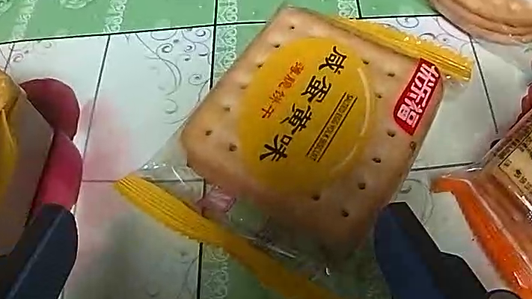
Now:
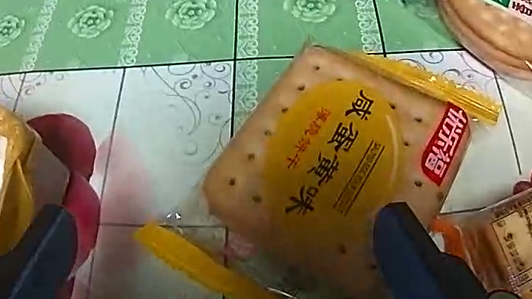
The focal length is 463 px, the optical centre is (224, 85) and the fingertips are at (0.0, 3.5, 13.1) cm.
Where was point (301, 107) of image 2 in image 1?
[276, 62]
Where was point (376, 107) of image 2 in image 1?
[349, 62]
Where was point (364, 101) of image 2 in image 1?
[337, 56]
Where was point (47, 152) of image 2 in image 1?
[33, 110]
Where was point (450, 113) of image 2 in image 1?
[422, 68]
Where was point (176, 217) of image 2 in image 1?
[153, 168]
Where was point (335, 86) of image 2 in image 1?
[309, 43]
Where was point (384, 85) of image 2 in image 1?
[357, 43]
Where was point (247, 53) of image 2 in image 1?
[227, 19]
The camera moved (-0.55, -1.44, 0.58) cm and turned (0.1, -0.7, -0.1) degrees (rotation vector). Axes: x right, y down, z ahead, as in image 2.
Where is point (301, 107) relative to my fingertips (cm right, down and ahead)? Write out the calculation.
Same point in image 1: (276, 62)
Lens distortion: small
With the camera's turn undone = (276, 62) rotated by (-0.1, 0.7, 0.1) degrees = (282, 63)
Shift in y = 63 - 107 = -44 px
Pixels from centre = 63 - 85 = -22 px
Depth = (focal length * move down - pixels from centre * move ahead) / shift = (463 * (-1.44) - (-22) * 0.58) / (-44) = (-666.72 - (-12.76)) / (-44) = -653.96 / (-44) = 14.9 cm
Right of the camera = (x - centre x) * depth / focal length = (301 - 224) * 14.9 / 463 = 2.5 cm
Down from the camera = (y - centre y) * depth / focal length = (107 - 85) * 14.9 / 463 = 0.7 cm
From the fingertips = (right, down, depth) - fingertips = (2.5, 0.7, 14.9) - (0.0, 3.5, 13.1) = (2.5, -2.8, 1.8) cm
Is that point where the fingertips would close? no
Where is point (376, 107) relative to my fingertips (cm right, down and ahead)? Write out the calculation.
Same point in image 1: (349, 62)
Lens distortion: small
With the camera's turn undone = (349, 62) rotated by (-0.1, 0.7, 0.1) degrees = (355, 63)
Shift in y = 63 - 107 = -44 px
Pixels from centre = 63 - 85 = -22 px
Depth = (focal length * move down - pixels from centre * move ahead) / shift = (463 * (-1.44) - (-22) * 0.58) / (-44) = (-666.72 - (-12.76)) / (-44) = -653.96 / (-44) = 14.9 cm
Right of the camera ≈ 5.1 cm
Down from the camera ≈ 0.7 cm
From the fingertips = (right, down, depth) - fingertips = (5.1, 0.7, 14.9) - (0.0, 3.5, 13.1) = (5.1, -2.8, 1.8) cm
Is that point where the fingertips would close? no
